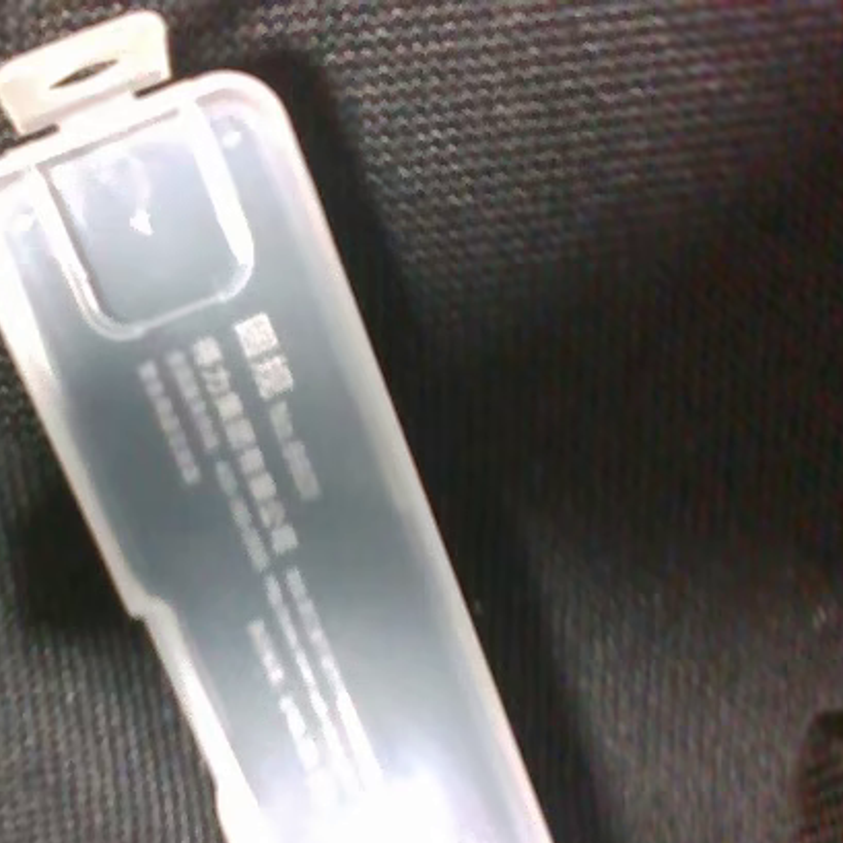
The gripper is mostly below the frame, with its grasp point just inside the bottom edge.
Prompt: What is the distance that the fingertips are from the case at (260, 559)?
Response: 25 millimetres.

